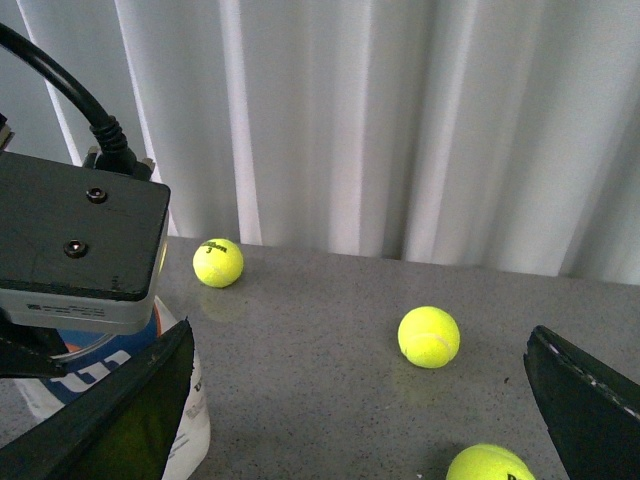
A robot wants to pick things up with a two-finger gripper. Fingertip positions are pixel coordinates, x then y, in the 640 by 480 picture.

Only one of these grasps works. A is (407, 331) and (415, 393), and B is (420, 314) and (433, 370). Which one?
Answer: B

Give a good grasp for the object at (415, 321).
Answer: [[390, 326], [467, 355]]

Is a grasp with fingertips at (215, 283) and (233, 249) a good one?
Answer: Yes

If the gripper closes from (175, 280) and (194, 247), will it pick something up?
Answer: No

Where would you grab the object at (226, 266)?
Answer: [[187, 266], [249, 263]]

